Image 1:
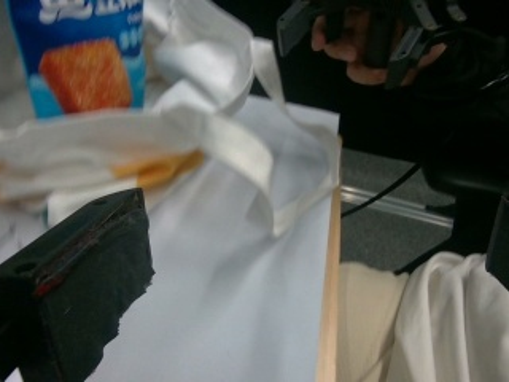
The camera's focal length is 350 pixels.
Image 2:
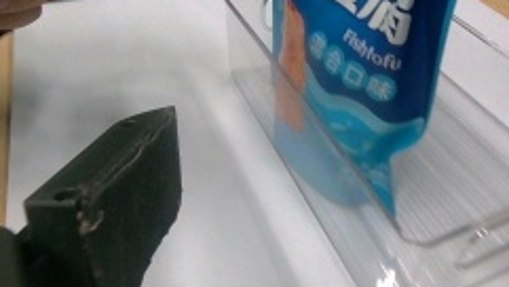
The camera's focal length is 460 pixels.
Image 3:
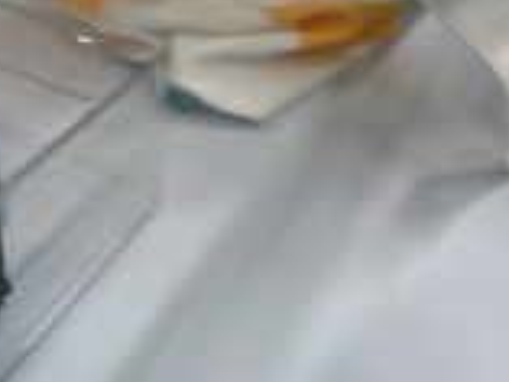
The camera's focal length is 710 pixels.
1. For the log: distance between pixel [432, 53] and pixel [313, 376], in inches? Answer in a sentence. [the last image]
The vector from pixel [432, 53] to pixel [313, 376] has a length of 9 inches.
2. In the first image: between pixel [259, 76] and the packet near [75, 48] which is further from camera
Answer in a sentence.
Ranking pixel [259, 76] and the packet near [75, 48] by depth, the farther comes out as pixel [259, 76].
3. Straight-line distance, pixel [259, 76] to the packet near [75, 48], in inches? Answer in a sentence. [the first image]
The estimated distance from the packet near [75, 48] to pixel [259, 76] is 7 inches.
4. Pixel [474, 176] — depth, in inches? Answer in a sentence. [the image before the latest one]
From where the picture was taken, pixel [474, 176] is about 12 inches away.
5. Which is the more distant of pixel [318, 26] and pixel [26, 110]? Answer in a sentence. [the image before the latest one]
Of pixel [318, 26] and pixel [26, 110], the one sitting further away is pixel [26, 110].
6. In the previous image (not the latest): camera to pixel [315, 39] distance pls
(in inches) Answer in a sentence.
Pixel [315, 39] sits 10 inches from the camera.
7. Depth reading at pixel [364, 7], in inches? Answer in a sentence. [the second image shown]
In camera coordinates, pixel [364, 7] has a depth of 8 inches.
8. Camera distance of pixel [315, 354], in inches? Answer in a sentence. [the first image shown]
Judging by eye, pixel [315, 354] is 9 inches from the camera.
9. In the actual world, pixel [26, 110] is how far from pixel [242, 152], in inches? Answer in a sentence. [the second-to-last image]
The segment joining pixel [26, 110] and pixel [242, 152] has a length of 7 inches.
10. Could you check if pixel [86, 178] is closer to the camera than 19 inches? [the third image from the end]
yes
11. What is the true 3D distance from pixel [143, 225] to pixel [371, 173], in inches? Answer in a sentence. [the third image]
Pixel [371, 173] lies at a distance from pixel [143, 225] of about 4 inches.
